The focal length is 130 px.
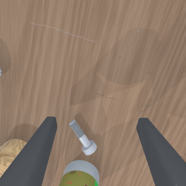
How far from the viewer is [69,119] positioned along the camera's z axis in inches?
5.63

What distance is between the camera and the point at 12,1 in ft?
0.39

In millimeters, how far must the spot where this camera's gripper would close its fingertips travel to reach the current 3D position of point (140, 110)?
47

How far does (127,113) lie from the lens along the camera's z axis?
0.13m

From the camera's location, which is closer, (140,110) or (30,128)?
(140,110)

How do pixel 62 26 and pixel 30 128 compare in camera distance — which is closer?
pixel 62 26

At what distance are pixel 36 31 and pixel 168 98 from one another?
0.462ft

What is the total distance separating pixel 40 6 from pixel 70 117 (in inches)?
4.34

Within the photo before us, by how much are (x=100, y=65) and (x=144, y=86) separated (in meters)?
0.05

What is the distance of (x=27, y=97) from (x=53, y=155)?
0.08 metres

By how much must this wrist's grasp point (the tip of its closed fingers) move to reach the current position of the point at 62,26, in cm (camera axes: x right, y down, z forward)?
(-3.1, -8.8, 0.0)

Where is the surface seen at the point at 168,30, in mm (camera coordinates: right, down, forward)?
(64, -53, 109)

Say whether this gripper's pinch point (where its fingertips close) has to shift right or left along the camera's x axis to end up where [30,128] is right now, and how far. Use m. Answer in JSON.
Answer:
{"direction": "left", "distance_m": 0.078}

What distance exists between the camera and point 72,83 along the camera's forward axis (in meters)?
0.13

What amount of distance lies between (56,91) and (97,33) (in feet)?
0.23

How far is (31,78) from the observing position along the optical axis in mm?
135

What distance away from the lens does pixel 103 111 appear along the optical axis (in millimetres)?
136

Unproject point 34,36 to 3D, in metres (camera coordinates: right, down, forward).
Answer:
(-0.056, -0.054, 0.124)

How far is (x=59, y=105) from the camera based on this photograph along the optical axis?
14.0 centimetres

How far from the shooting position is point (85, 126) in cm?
14.3

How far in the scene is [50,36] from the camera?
0.12 meters

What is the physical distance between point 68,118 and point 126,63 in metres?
0.08

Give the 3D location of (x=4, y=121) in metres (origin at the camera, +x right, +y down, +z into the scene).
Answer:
(-0.107, 0.034, 0.154)
